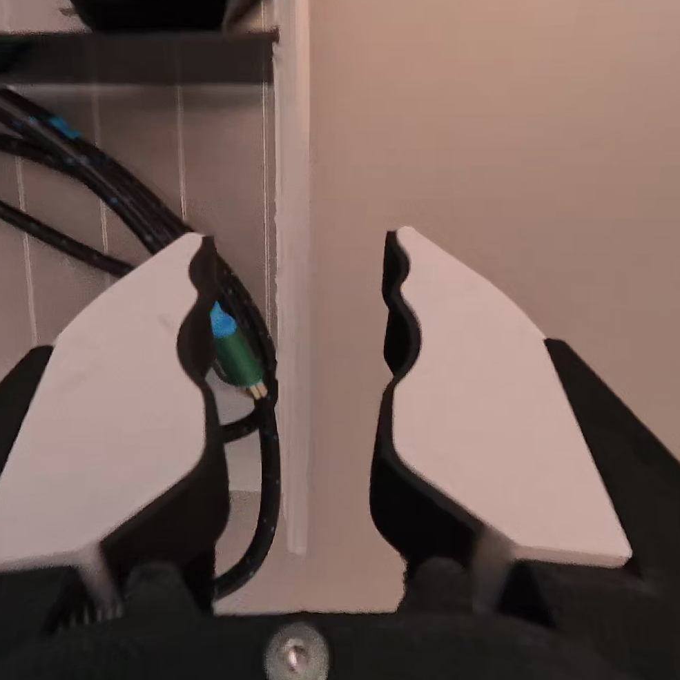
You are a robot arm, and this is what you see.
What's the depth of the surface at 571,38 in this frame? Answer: Around 21.1 cm.
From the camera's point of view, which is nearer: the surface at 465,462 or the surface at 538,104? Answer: The surface at 465,462.
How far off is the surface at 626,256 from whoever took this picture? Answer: Around 23.7 cm.
